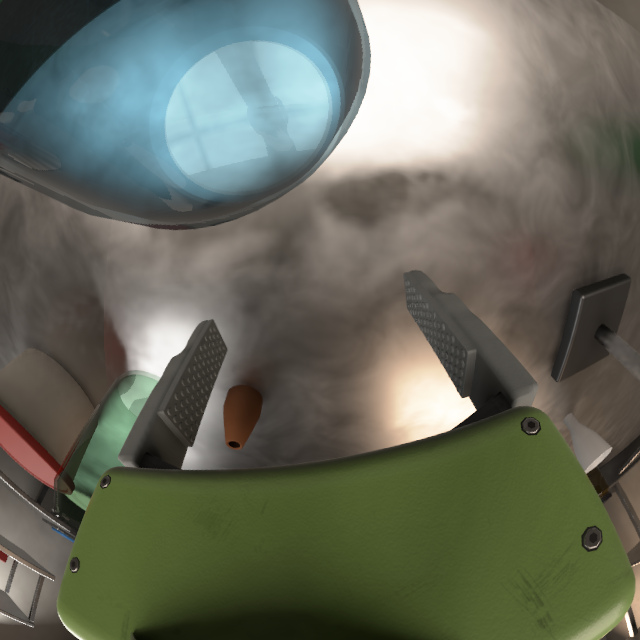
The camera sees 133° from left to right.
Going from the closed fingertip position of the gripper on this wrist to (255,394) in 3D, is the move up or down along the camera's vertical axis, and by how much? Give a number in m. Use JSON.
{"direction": "down", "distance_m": 0.057}

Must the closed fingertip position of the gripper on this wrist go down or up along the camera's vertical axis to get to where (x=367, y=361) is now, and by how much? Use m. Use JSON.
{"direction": "down", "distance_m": 0.032}

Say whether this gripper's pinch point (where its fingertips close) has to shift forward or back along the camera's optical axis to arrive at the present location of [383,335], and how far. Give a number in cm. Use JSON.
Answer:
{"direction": "forward", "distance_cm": 2.9}

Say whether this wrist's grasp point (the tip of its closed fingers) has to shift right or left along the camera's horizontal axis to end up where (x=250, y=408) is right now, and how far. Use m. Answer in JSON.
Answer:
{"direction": "left", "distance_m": 0.042}

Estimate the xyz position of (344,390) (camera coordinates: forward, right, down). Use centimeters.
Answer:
(19.8, 1.8, 5.2)

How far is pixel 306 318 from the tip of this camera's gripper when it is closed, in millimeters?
21

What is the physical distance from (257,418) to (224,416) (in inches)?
0.93

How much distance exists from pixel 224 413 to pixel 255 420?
0.02 meters

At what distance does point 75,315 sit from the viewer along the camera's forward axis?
0.16 m

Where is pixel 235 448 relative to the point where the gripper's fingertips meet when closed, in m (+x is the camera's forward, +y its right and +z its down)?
(0.017, -0.050, 0.088)

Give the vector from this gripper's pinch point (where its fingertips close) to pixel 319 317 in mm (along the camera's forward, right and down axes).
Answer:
(21, 5, 2)

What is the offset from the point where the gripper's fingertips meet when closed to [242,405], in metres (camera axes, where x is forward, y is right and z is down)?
(0.031, -0.047, 0.062)

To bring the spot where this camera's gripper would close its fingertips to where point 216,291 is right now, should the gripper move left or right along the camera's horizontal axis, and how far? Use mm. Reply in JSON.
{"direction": "left", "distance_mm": 56}

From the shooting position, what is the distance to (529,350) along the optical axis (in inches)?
7.50

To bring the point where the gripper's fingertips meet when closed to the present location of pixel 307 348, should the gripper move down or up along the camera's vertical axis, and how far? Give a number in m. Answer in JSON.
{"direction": "down", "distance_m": 0.022}

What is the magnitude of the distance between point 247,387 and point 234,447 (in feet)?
0.15

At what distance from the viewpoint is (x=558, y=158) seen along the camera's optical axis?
0.11 m

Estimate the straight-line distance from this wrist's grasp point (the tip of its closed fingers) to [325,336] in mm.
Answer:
33

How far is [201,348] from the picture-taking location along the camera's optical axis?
0.12m

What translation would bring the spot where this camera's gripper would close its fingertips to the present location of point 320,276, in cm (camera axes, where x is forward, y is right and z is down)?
(0.8, 0.6, -2.1)
